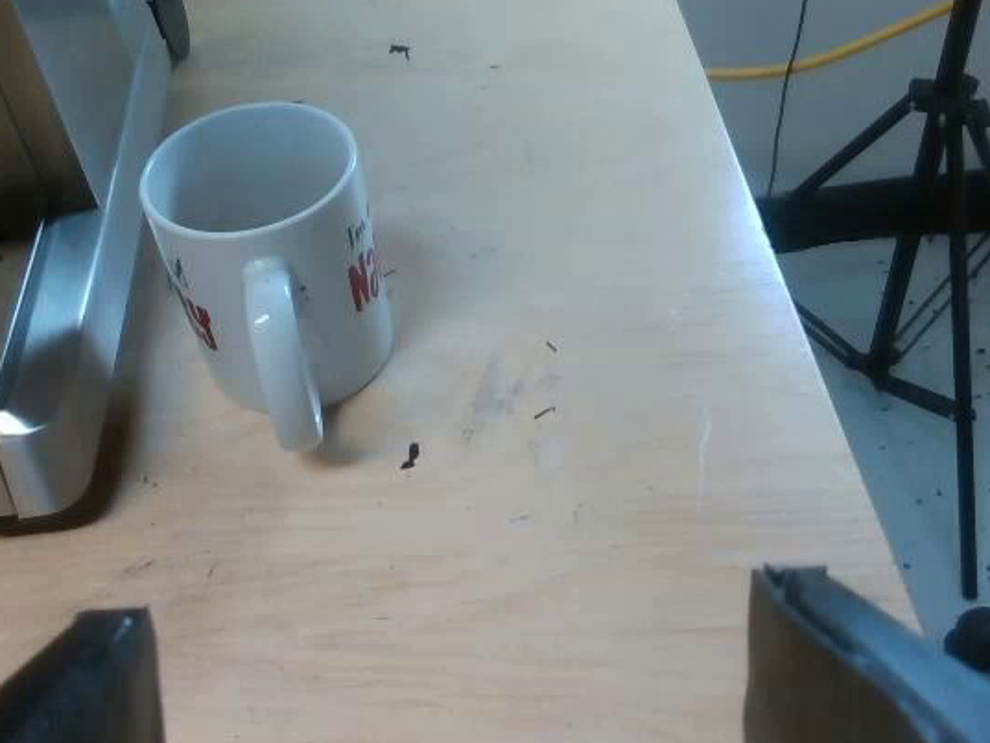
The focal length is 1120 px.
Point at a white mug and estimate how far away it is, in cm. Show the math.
Pixel: (255, 194)
Endpoints: (225, 108), (333, 402)
Size in the image = √((333 − 225)² + (402 − 108)²) = 313 px
True size ≈ 12.2 cm
Depth = focal length × true size / size in the image = 1120 × 12.2 / 313 = 43.7 cm
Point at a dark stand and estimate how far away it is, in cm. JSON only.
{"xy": [946, 102], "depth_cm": 108.1}
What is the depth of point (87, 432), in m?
0.42
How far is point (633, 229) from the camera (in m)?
0.51
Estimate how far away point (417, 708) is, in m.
0.36
